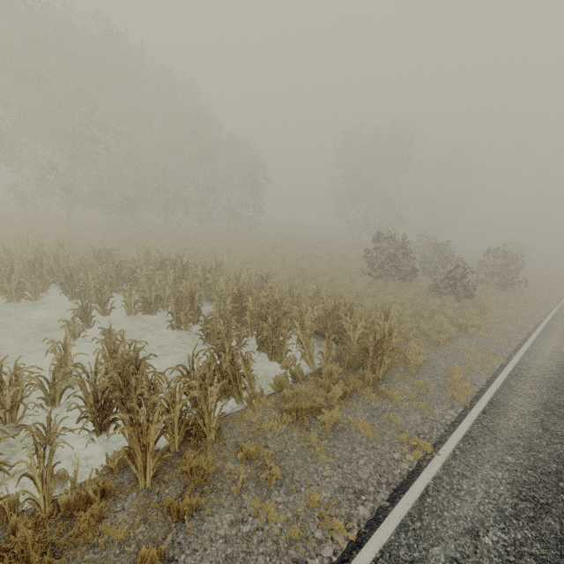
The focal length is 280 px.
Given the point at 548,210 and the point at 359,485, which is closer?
the point at 359,485

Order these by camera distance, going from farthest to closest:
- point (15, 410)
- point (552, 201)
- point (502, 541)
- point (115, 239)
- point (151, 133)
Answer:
1. point (552, 201)
2. point (151, 133)
3. point (115, 239)
4. point (15, 410)
5. point (502, 541)

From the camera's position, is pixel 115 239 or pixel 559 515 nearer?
pixel 559 515

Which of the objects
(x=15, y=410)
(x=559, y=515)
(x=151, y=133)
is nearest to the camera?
(x=559, y=515)

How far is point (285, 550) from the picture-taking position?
12.9ft

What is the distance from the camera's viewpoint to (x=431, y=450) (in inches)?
231

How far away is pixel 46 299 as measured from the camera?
12.0 m

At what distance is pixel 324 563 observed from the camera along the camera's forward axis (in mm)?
3830

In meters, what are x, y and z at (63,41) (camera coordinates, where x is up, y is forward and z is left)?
(18.02, 21.16, 16.43)

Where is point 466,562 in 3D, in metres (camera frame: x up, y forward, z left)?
(-3.86, 3.88, -2.54)

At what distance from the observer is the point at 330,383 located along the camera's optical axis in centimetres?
763

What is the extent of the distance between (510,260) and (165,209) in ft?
106

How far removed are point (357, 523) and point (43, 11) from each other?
32.3 m

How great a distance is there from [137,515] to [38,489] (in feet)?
4.69

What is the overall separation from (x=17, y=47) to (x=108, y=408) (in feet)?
93.2

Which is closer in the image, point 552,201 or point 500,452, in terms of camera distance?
point 500,452

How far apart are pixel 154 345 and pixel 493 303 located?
811 inches

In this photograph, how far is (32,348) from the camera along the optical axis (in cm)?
897

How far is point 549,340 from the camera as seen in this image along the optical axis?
1277 centimetres

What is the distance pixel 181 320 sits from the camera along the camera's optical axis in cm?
1012

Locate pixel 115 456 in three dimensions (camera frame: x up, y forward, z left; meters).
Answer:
(-3.04, 4.90, 2.89)

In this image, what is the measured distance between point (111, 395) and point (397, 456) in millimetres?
5878
